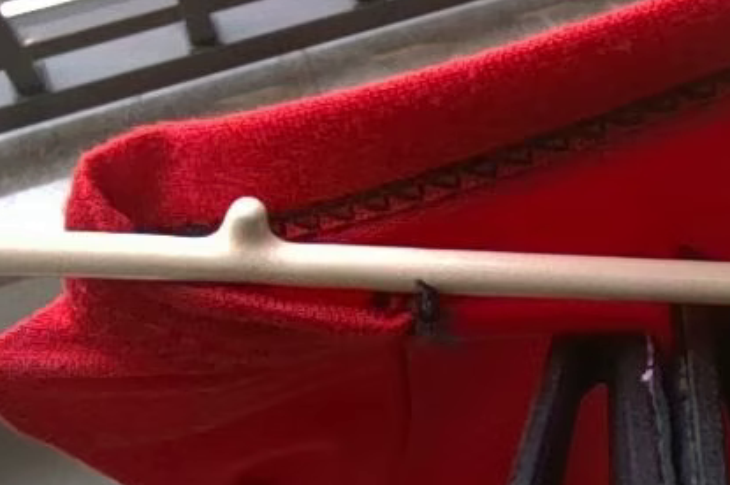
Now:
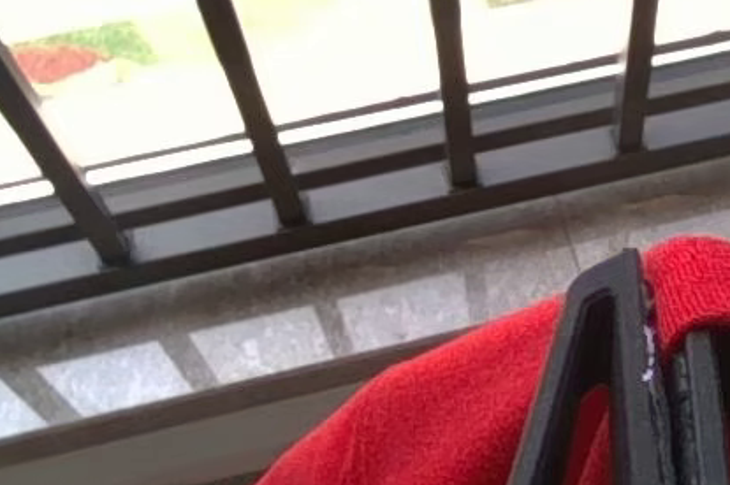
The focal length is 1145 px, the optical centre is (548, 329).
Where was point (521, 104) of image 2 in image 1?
out of view
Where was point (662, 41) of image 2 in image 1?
out of view
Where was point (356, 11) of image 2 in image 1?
out of view
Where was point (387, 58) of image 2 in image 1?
out of view
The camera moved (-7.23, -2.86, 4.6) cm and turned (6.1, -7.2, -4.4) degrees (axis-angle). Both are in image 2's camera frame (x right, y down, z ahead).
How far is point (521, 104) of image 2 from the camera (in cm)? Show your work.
In image 1: out of view, so can't triangulate
Estimated depth ~ 88.9 cm
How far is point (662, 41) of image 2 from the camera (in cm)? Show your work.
In image 1: out of view, so can't triangulate
Estimated depth ~ 86.9 cm
